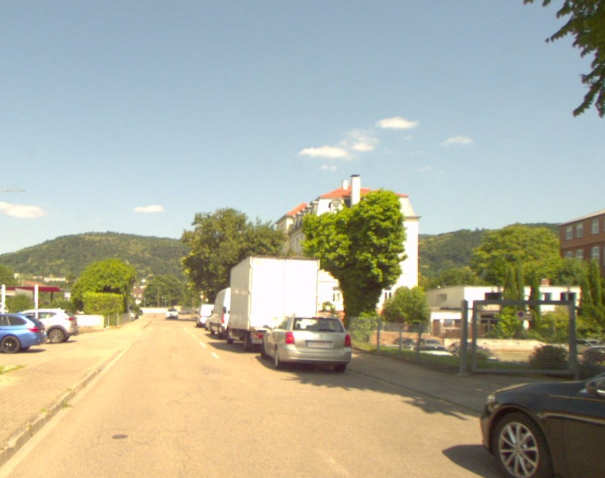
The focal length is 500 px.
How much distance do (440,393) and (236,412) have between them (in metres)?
5.92

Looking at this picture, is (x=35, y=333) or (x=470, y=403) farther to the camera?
(x=35, y=333)

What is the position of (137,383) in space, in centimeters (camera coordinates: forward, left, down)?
(1037, 366, 318)

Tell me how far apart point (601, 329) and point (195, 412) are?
66118 millimetres

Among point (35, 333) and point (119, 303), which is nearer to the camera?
point (35, 333)

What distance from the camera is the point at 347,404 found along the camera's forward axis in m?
10.2

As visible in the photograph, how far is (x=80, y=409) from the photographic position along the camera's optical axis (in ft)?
24.9

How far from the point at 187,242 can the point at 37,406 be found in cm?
5335

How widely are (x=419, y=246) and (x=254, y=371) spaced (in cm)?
5617

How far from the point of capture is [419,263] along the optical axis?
68687 millimetres

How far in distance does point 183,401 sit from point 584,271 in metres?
75.3

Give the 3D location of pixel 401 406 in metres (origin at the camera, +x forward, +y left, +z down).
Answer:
(10.54, -1.85, 3.38)

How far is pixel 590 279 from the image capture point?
66.9 m

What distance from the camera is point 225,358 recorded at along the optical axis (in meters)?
18.7

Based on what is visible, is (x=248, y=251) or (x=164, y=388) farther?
(x=248, y=251)

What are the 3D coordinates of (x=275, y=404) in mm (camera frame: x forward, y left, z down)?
(9553, 551, 3176)

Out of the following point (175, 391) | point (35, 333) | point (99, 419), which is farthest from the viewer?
point (35, 333)

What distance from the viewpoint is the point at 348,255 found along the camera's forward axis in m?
19.0

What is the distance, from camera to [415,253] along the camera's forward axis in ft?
225

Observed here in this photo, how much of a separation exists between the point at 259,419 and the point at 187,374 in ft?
19.5

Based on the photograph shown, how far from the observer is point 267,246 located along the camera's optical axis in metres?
41.5

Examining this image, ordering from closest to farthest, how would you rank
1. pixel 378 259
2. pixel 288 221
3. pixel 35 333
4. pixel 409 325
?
1. pixel 35 333
2. pixel 378 259
3. pixel 409 325
4. pixel 288 221

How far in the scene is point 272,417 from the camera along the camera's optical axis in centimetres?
825
